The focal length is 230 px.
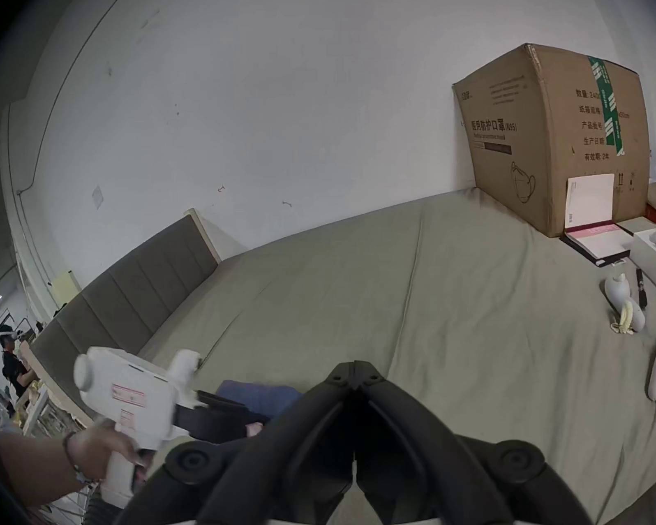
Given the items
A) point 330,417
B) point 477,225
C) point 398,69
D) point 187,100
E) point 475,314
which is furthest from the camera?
point 187,100

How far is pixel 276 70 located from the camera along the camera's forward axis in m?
0.839

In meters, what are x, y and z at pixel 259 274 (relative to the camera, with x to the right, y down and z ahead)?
(-0.274, 0.048, 0.904)

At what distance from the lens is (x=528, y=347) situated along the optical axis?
246 millimetres

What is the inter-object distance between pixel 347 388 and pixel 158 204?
174.1 centimetres

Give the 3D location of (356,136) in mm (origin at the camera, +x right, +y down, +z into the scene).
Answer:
(119, -567, 946)

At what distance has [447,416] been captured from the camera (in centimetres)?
22.8

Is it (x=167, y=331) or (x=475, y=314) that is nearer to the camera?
(x=475, y=314)

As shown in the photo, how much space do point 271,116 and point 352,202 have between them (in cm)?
57.9

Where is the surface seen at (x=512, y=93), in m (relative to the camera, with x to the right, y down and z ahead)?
(0.473, -0.461, 0.376)

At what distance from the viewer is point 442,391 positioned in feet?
0.861

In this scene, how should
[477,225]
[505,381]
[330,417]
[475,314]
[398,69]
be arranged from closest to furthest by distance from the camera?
[330,417] < [505,381] < [475,314] < [477,225] < [398,69]

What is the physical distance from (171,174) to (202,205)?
30.8cm

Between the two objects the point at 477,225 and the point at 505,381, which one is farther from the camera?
the point at 477,225

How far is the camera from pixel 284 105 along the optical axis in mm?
924

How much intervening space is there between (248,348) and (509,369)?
0.524m

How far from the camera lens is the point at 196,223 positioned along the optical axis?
1266 mm

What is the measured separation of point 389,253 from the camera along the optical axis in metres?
0.654

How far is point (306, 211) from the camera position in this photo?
1165mm

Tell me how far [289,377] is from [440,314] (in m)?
0.300

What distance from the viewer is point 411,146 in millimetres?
921

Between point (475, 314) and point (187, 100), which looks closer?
point (475, 314)

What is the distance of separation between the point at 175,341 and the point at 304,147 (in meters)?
0.967
